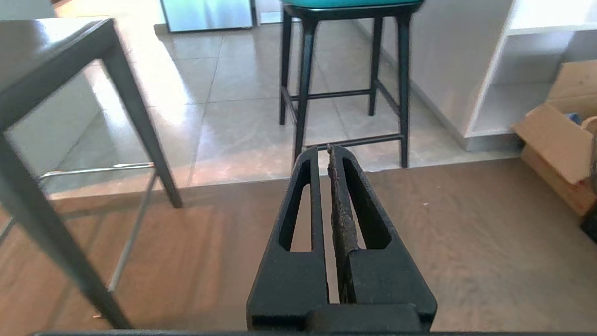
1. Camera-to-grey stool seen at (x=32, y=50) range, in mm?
495
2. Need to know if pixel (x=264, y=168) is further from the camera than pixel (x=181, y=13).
No.
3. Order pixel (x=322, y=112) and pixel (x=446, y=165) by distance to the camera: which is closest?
pixel (x=446, y=165)
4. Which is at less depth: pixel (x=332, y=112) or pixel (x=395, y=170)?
pixel (x=395, y=170)
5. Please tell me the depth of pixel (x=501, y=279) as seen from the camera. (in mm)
783
